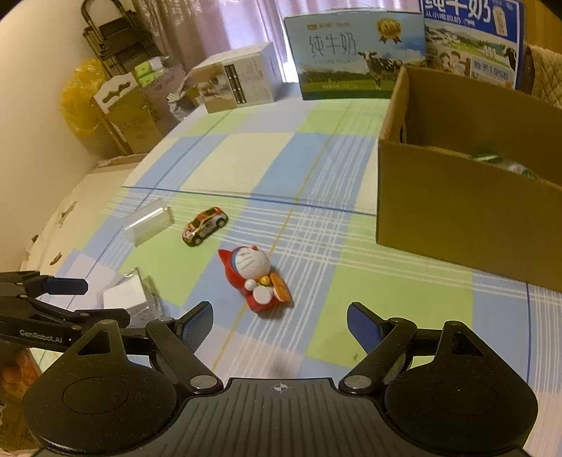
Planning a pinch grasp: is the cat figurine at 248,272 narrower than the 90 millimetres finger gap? yep
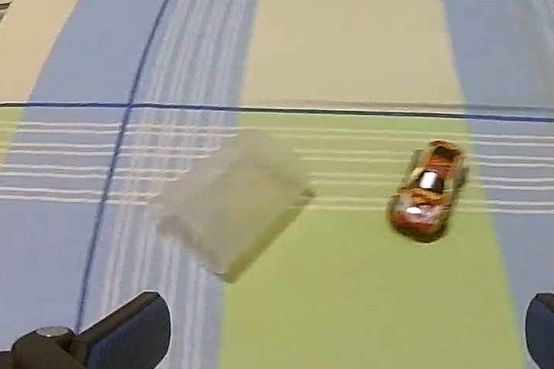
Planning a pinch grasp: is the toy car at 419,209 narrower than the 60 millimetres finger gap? yep
